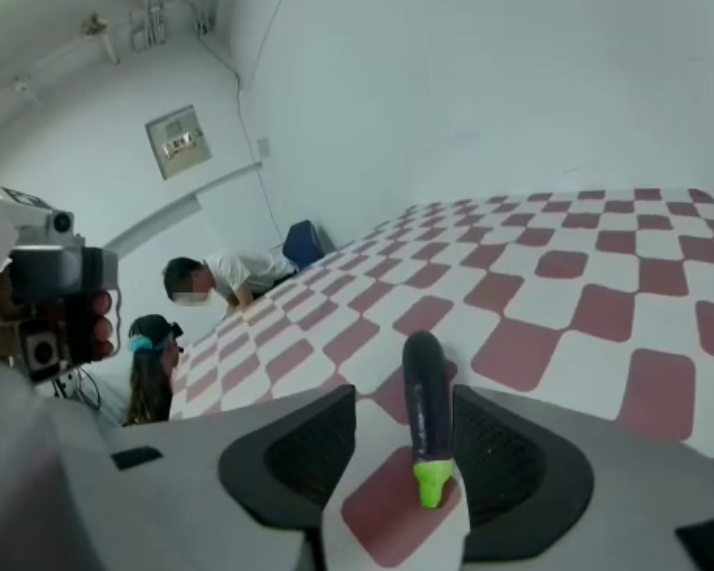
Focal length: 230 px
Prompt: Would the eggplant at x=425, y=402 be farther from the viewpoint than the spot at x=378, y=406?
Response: no

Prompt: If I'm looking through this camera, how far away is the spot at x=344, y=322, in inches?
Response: approximately 15.8 inches

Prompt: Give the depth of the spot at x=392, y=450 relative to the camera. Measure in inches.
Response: approximately 7.2 inches

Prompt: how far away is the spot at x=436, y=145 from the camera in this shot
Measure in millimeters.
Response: approximately 716 millimeters

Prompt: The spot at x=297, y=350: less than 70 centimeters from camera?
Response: yes

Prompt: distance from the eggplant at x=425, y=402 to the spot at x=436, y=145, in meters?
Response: approximately 0.844 meters

